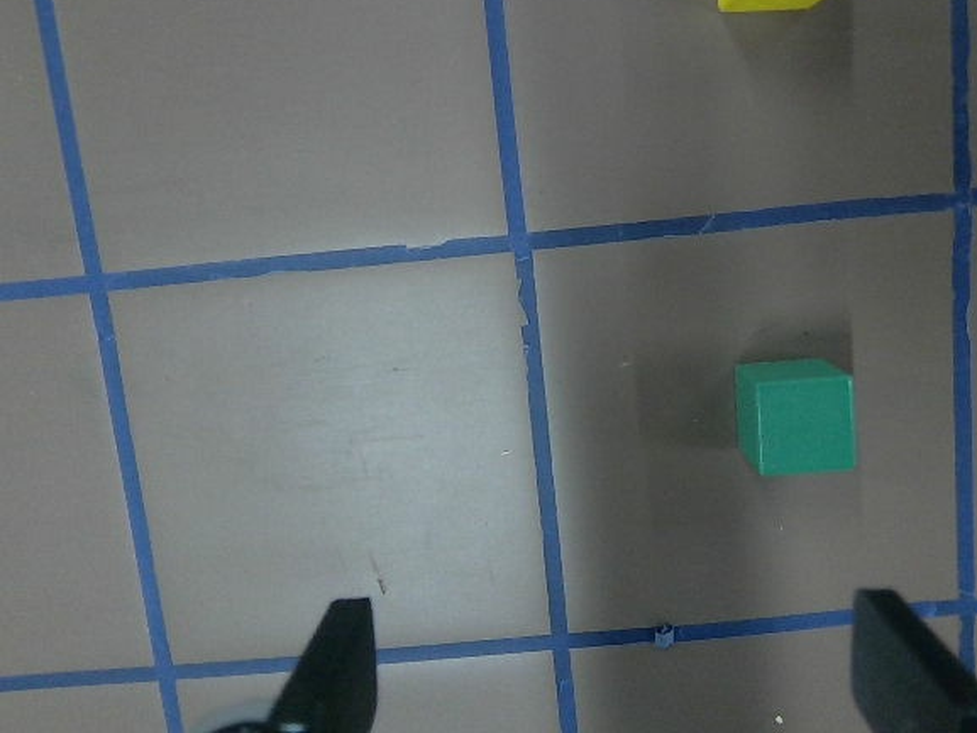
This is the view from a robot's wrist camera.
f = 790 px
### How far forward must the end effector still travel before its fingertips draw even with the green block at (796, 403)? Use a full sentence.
Moving straight along its axis, the tool tip reaches the level of the green block at (796, 403) after 0.236 m.

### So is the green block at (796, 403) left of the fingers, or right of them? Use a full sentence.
With the gripper as reference, the green block at (796, 403) sits to the right.

